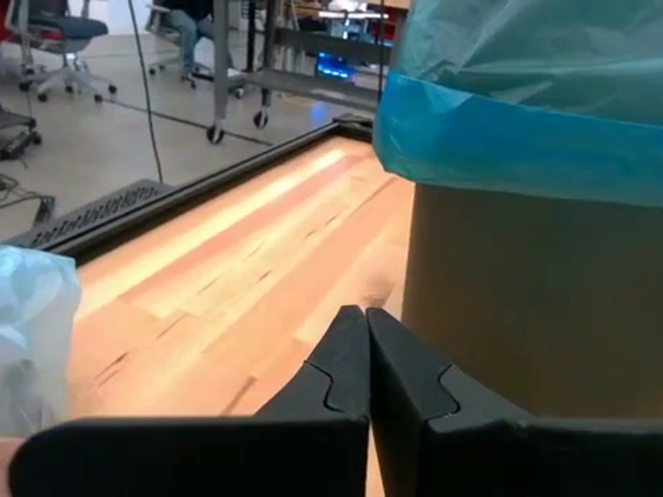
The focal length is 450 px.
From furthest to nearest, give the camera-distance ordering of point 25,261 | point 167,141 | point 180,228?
1. point 167,141
2. point 180,228
3. point 25,261

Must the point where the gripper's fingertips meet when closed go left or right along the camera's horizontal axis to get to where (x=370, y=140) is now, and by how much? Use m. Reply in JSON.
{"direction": "right", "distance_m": 0.056}

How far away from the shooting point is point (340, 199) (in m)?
0.53

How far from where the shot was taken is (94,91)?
12.492ft

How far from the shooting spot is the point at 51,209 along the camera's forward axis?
2.07 meters

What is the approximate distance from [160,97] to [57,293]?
4194 mm

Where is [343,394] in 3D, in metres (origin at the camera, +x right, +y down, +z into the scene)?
(0.002, 0.021, 0.064)

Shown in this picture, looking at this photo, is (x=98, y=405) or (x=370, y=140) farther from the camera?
(x=370, y=140)

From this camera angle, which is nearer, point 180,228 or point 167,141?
point 180,228

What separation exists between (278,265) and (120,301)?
130mm

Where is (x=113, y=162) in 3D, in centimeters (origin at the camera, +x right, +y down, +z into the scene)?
(-131.9, -52.2, 270.2)

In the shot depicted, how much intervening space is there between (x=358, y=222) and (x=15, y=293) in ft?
1.07

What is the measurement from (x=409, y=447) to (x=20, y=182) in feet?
9.18

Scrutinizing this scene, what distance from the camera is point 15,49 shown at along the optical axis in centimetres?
367.1

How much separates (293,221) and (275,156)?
0.613 ft

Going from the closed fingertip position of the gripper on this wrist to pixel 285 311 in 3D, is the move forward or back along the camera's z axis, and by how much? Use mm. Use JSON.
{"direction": "forward", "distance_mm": 235}

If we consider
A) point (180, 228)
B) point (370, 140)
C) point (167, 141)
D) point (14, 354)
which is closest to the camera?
point (14, 354)

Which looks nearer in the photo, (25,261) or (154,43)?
(25,261)

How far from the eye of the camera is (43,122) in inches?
123.76

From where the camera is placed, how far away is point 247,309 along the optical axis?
0.34m

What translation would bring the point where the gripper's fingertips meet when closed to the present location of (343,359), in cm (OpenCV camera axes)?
(-0.8, -0.2, -3.4)

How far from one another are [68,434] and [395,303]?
1.125ft

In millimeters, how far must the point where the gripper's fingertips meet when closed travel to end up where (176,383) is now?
203

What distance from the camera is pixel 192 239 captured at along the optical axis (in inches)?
16.45

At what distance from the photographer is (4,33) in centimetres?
331.8

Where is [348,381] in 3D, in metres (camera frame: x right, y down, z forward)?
(0.003, 0.020, 0.068)

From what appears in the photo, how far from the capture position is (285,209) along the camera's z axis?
1.622ft
